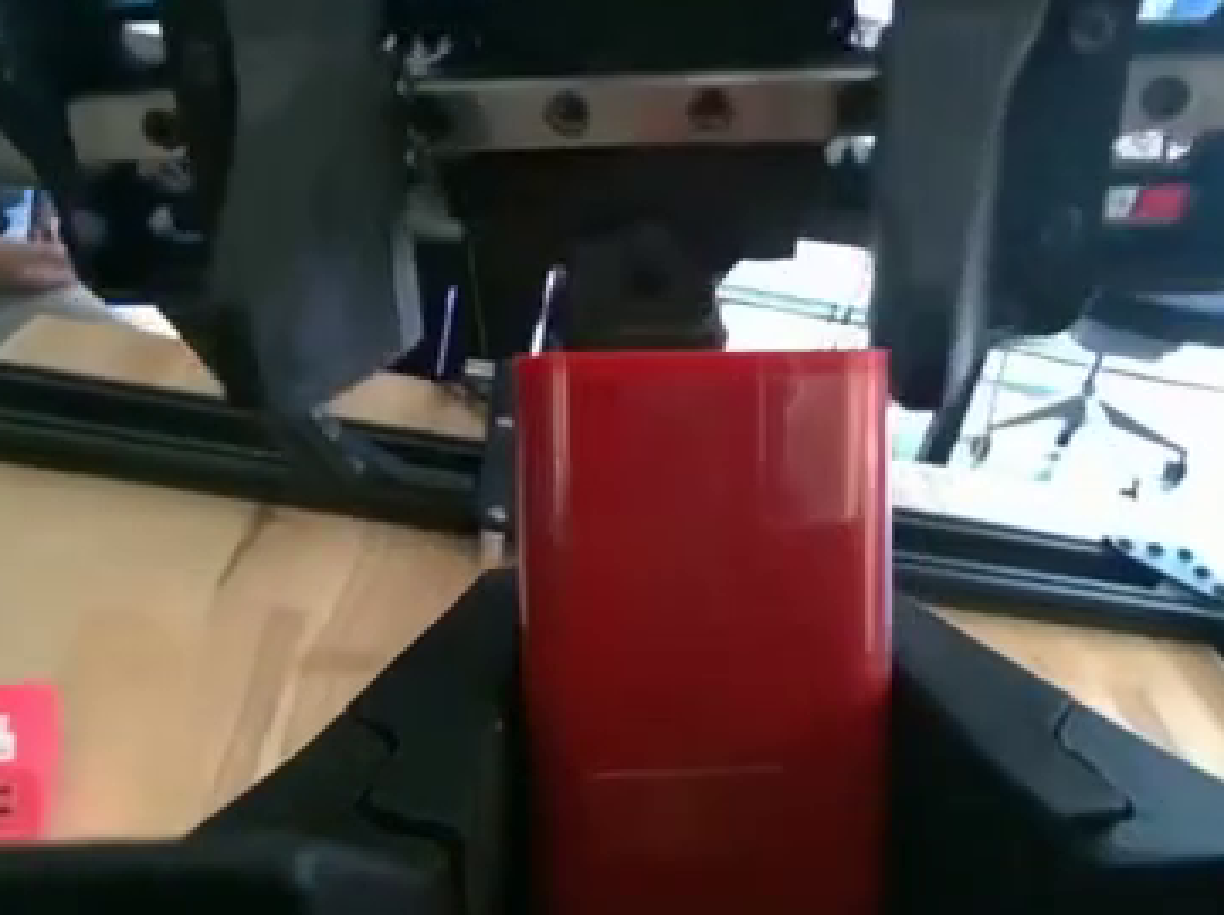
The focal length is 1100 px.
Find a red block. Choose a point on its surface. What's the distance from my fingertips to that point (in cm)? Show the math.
Where the fingertips would meet: at (691, 605), depth ≈ 10.9 cm
Red block: at (706, 455), depth ≈ 7.9 cm
Ahead = object depth − fingertip depth = 7.9 − 10.9 = -3.0 cm
Right of the fingertips ≈ -0.2 cm
Down from the fingertips ≈ -1.6 cm
Total distance = √(ahead² + right² + down²) = √((-3.0)² + (-0.2)² + (-1.6)²) = 3.4 cm
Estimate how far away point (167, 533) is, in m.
0.53
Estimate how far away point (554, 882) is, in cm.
8.0
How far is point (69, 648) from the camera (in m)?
0.45
